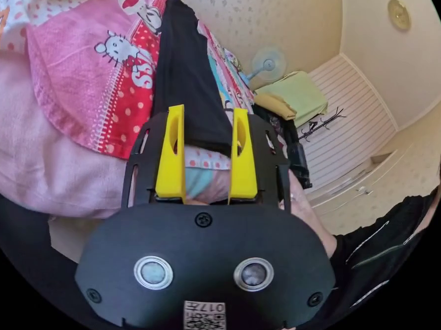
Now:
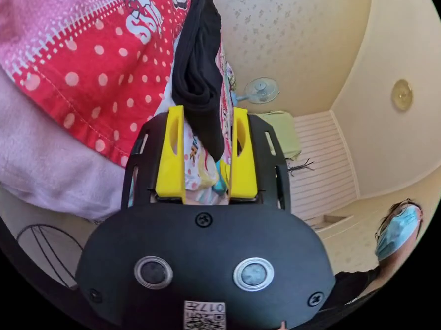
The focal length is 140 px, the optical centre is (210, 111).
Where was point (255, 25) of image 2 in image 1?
[234, 4]
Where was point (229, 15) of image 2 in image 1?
[206, 6]
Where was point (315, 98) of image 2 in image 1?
[321, 46]
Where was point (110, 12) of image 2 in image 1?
[121, 81]
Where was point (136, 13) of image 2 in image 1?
[134, 67]
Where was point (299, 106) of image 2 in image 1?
[309, 60]
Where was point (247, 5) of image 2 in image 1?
out of view
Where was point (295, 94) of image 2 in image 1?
[300, 51]
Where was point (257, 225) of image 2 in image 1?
on the gripper
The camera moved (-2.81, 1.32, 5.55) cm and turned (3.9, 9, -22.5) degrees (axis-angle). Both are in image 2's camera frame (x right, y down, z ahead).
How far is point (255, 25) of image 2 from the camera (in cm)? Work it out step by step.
Match in image 1: (234, 4)
Lens distortion: too large to triangulate
Estimated depth ≈ 133.3 cm
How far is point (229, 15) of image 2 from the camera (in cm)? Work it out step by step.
Match in image 1: (206, 6)
Lens distortion: too large to triangulate
Estimated depth ≈ 125.8 cm
